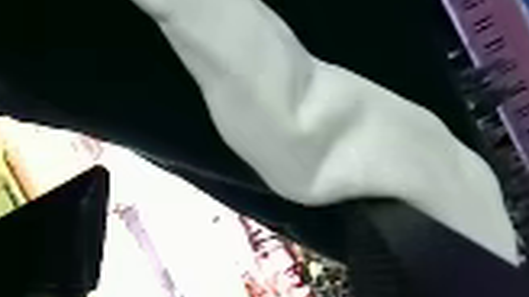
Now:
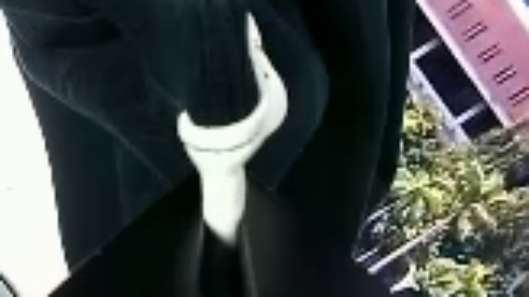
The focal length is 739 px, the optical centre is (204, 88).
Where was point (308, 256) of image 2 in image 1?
on the gripper
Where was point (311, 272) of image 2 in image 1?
on the gripper
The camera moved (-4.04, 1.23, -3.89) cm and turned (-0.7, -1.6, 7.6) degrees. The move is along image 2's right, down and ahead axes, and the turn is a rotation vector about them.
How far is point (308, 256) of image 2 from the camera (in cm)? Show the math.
Match in image 1: it moves with the camera, so can't triangulate
Depth by eye: about 13.9 cm
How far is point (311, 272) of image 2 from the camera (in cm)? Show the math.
Match in image 1: it moves with the camera, so can't triangulate
Depth by eye: about 13.3 cm
